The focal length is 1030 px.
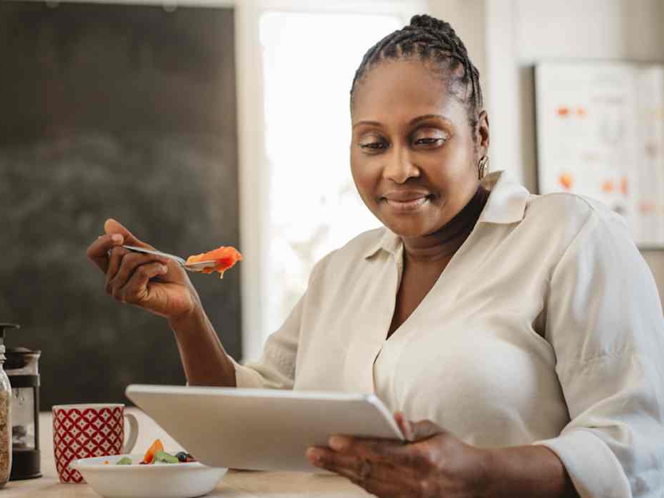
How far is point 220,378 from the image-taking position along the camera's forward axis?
1.39 m

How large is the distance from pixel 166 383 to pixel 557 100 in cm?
208

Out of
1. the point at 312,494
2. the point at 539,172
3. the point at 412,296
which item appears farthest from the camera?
the point at 539,172

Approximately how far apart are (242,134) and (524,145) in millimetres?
1200

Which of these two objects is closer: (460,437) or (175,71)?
(460,437)

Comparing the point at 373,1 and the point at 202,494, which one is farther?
the point at 373,1

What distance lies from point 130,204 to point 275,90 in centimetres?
83

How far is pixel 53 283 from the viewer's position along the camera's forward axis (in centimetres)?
452

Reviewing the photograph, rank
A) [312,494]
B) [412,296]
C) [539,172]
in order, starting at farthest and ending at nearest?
[539,172]
[412,296]
[312,494]

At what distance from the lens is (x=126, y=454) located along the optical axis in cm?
114

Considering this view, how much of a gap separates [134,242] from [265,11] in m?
3.42

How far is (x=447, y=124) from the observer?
1171 mm

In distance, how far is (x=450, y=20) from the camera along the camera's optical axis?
4.29 m

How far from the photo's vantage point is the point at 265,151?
442 centimetres

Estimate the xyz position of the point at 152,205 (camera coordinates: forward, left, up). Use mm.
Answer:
(4606, 809, 198)

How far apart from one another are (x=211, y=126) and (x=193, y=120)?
0.09 m

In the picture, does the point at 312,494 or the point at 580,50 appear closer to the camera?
the point at 312,494

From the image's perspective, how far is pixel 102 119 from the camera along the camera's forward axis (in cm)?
462

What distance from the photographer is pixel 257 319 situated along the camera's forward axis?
4.43m

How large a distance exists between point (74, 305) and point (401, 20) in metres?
1.96

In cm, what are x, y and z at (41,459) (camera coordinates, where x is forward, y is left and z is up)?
(136, 39, -28)

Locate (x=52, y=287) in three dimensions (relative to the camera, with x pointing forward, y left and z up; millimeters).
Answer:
(4511, 1240, -169)

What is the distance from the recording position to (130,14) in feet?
15.5
